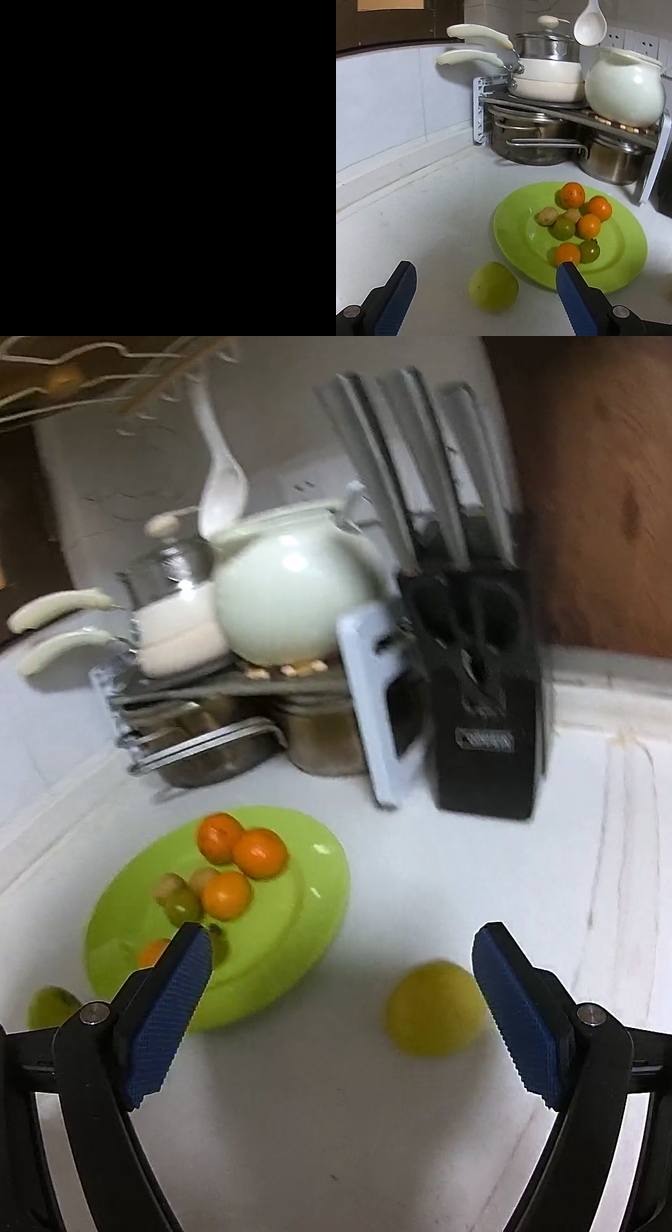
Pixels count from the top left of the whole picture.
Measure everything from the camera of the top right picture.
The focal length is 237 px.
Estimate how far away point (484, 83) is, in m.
0.473
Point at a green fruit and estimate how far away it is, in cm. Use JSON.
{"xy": [493, 287], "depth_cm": 20.7}
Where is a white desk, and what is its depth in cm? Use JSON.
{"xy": [343, 250], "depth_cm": 28.6}
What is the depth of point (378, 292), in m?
0.083
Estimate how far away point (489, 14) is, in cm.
42.5
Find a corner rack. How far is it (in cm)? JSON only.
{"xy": [611, 126], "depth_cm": 33.7}
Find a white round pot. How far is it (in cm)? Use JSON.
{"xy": [626, 90], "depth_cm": 28.9}
